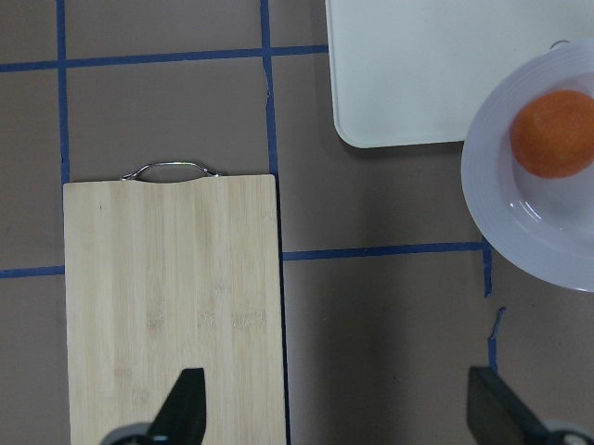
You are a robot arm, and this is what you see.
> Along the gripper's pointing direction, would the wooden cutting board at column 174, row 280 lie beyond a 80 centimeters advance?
No
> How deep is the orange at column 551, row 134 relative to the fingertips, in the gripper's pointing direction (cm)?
19.7 centimeters
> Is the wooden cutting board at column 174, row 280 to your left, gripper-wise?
Yes
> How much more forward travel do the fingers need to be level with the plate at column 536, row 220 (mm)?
225 millimeters
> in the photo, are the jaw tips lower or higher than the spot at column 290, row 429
Higher
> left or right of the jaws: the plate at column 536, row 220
Right
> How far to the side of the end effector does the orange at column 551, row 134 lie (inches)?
Right 7.4 inches
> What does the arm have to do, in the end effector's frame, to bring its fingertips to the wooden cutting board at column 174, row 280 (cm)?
Left 15.6 centimeters, down 4.2 centimeters and forward 31.9 centimeters
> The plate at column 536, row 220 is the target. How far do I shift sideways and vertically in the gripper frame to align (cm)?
Right 19.5 centimeters and up 3.6 centimeters
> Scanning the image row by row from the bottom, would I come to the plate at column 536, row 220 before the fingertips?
No
